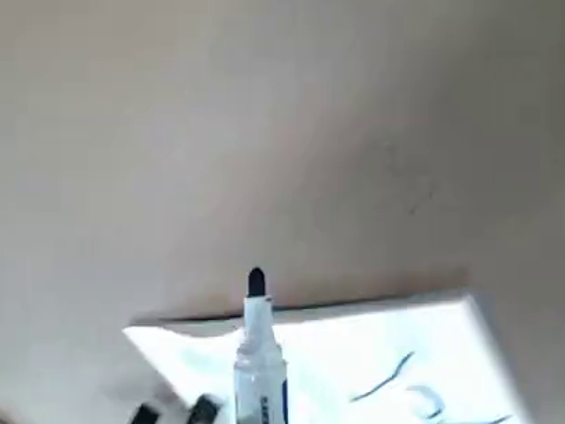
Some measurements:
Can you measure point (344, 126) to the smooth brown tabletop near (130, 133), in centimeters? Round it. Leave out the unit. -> 13
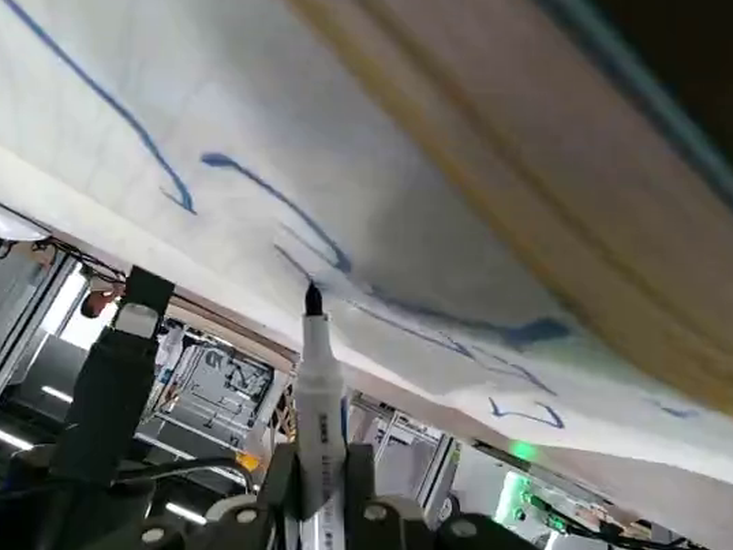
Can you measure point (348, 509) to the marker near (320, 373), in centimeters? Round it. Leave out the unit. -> 3
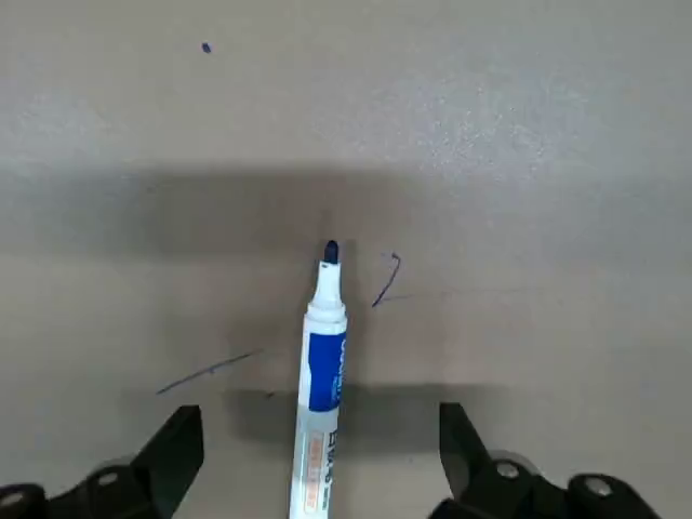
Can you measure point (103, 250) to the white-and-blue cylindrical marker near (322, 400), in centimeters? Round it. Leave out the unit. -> 9
